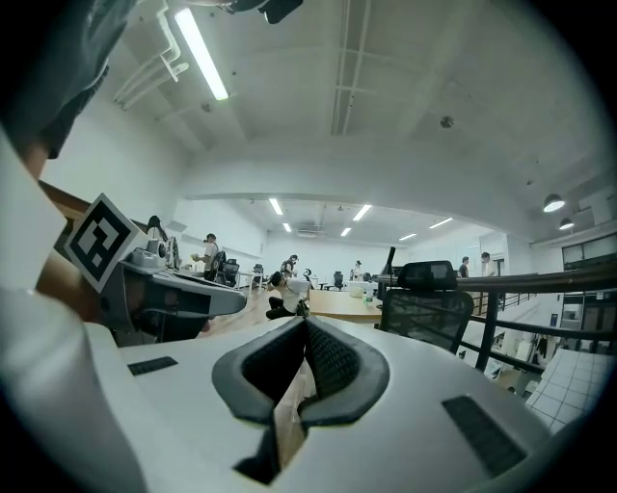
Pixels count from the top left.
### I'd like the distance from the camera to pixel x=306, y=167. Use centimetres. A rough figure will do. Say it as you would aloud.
Two hundred twelve centimetres.

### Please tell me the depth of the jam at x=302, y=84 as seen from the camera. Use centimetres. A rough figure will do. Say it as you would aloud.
Not in frame.

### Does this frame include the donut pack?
No.

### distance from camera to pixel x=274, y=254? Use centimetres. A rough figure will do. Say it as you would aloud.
Five hundred eighty-seven centimetres.

